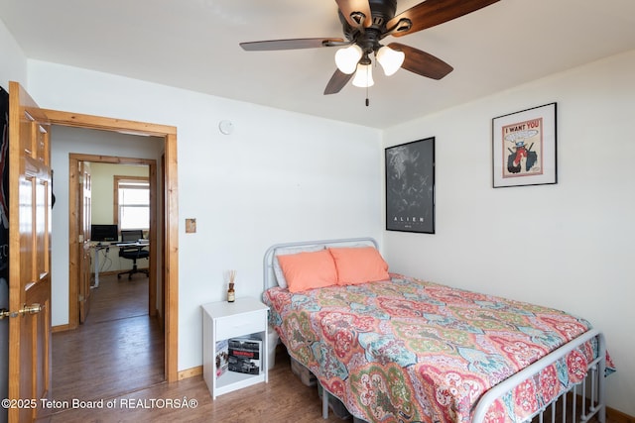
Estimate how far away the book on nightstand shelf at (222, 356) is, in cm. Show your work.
Edges: (222, 340), (221, 375)
Real span ~ 28.8 cm
Span in pixels = sqrt((222 - 221)**2 + (375 - 340)**2) = 35 px
Focal length ~ 300 px
Depth = focal length * real span / span in pixels = 300 * 28.8 / 35 = 246.9 cm
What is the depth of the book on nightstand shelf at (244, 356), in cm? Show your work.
Edges: (244, 337), (245, 374)
Real span ~ 30.6 cm
Span in pixels = sqrt((245 - 244)**2 + (374 - 337)**2) = 37 px
Depth = focal length * real span / span in pixels = 300 * 30.6 / 37 = 248.1 cm
